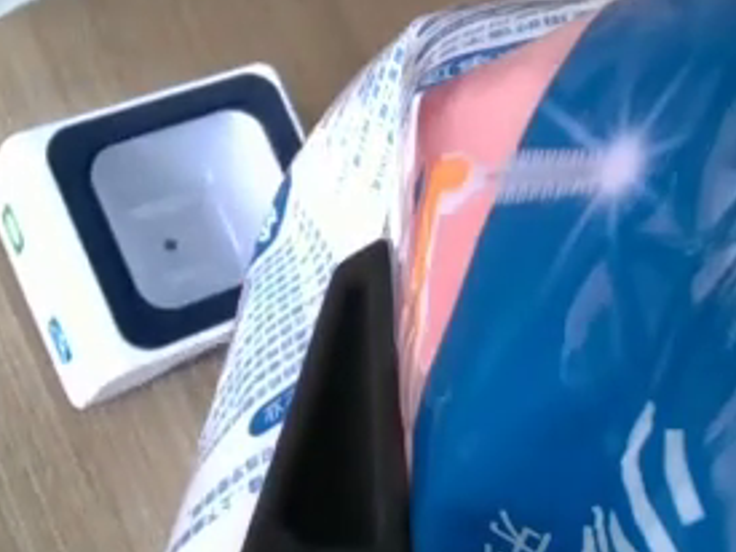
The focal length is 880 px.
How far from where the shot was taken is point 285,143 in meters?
0.338

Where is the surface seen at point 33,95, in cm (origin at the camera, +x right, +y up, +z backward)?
(-14.0, 7.6, -37.2)

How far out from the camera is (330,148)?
139 mm

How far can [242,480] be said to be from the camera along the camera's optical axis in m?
0.112

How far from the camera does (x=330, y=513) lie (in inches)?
3.11

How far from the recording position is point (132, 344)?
30.0 cm

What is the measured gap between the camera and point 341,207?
130 mm

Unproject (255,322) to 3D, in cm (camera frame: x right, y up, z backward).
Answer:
(-1.7, -0.7, -13.7)

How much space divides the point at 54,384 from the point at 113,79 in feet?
0.452

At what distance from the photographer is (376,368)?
0.091 metres

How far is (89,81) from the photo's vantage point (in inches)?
15.11

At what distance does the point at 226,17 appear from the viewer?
1.391 feet

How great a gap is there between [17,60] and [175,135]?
0.316ft

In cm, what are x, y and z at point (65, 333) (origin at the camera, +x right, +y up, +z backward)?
(-10.9, -2.1, -31.6)

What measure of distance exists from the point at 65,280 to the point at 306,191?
188mm

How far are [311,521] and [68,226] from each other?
0.250 metres
